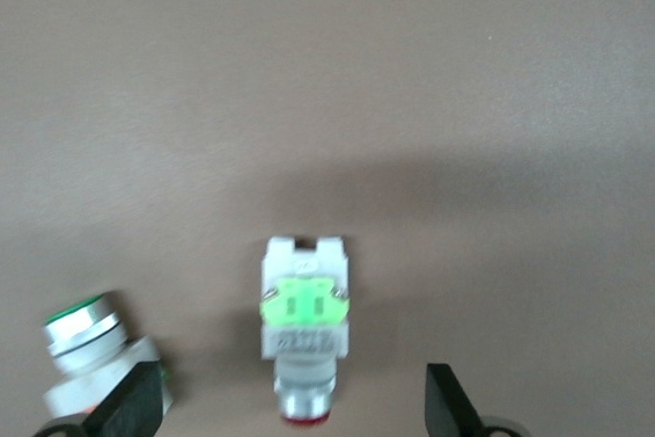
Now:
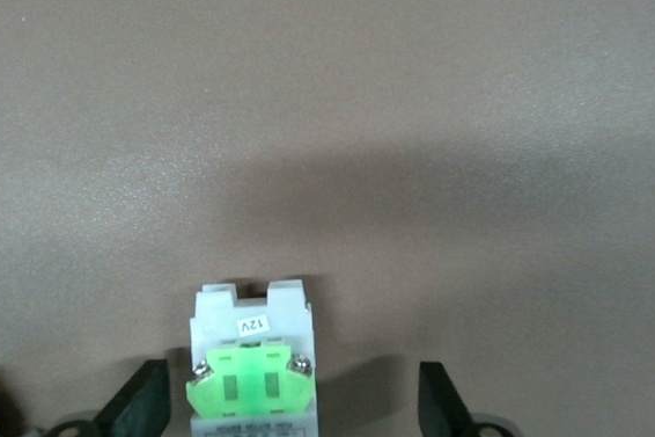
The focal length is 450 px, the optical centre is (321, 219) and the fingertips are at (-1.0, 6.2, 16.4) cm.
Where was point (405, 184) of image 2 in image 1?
[418, 174]
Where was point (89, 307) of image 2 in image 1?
[188, 251]
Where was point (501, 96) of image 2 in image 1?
[491, 113]
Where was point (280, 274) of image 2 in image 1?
[326, 233]
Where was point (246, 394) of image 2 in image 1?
[301, 310]
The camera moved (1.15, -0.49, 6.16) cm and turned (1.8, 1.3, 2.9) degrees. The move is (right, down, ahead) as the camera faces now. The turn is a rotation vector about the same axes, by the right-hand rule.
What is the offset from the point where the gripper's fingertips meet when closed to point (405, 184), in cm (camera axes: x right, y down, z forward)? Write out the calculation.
Match in image 1: (418, 174)
Lens distortion: small
With the camera's turn undone = (418, 174) rotated by (-1.8, -1.3, -2.9) degrees = (405, 184)
Shift in x = 405 - 405 = 0 px, too small to triangulate
Estimated depth ≈ 15.5 cm
Right of the camera = (x - centre x) * depth / focal length = (405 - 321) * 15.5 / 450 = 2.9 cm
Down from the camera = (y - centre y) * depth / focal length = (184 - 219) * 15.5 / 450 = -1.2 cm
From the fingertips = (right, down, depth) - fingertips = (2.9, -1.2, 15.5) - (-1.0, 6.2, 16.4) = (3.9, -7.4, -0.9) cm
Between the fingers? no
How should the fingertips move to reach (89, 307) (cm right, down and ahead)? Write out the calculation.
Match in image 1: (188, 251)
Lens distortion: small
With the camera's turn undone = (188, 251) rotated by (-1.8, -1.3, -2.9) degrees = (179, 273)
Shift in x = 179 - 89 = 90 px
Pixels from centre = 179 - 321 = -142 px
Depth = (focal length * move right - pixels from centre * move ahead) / shift = (450 * 1.15 - (-142) * 6.16) / 90 = (517.5 - (-874.72)) / 90 = 1392.22 / 90 = 15.5 cm
Right of the camera = (x - centre x) * depth / focal length = (89 - 321) * 15.5 / 450 = -8.0 cm
Down from the camera = (y - centre y) * depth / focal length = (307 - 219) * 15.5 / 450 = 3.0 cm
From the fingertips = (right, down, depth) - fingertips = (-8.0, 3.0, 15.5) - (-1.0, 6.2, 16.4) = (-7.0, -3.2, -0.9) cm
Between the fingers? no
